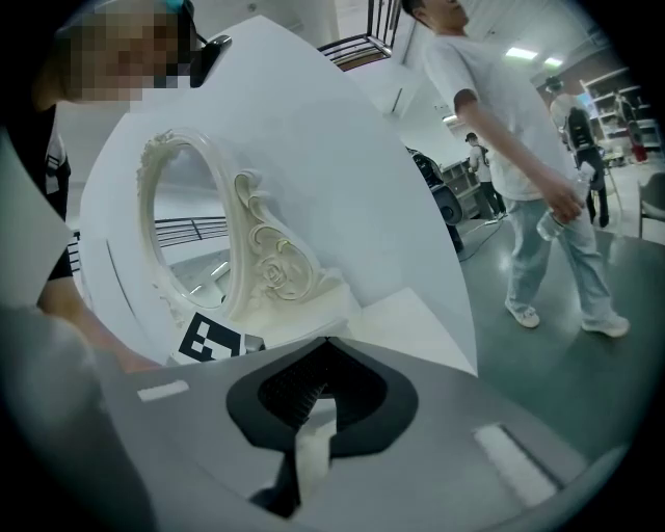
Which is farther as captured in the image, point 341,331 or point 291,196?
point 291,196

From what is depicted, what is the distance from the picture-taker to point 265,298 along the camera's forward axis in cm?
36.5

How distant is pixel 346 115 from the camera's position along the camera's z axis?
0.975 ft

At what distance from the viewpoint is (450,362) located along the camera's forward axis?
14.4 cm

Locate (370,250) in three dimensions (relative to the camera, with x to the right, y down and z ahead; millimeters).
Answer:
(94, -25, 363)

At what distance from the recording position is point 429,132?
2.644 m

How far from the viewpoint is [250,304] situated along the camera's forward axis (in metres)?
0.377

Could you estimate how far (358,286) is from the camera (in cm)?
38.1

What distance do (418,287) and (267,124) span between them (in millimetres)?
574

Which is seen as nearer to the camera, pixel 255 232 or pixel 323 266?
pixel 255 232

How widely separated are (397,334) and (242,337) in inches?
9.13

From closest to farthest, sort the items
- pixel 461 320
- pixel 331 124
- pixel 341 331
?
pixel 341 331, pixel 331 124, pixel 461 320

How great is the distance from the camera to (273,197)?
1.181ft

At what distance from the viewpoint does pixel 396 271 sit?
365mm

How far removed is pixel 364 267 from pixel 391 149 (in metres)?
0.292

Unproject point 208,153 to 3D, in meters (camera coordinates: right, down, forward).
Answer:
(-0.301, -0.267, 0.282)

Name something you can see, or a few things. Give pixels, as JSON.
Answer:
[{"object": "person", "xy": [520, 157]}]

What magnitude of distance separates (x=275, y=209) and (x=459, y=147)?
467.1 centimetres
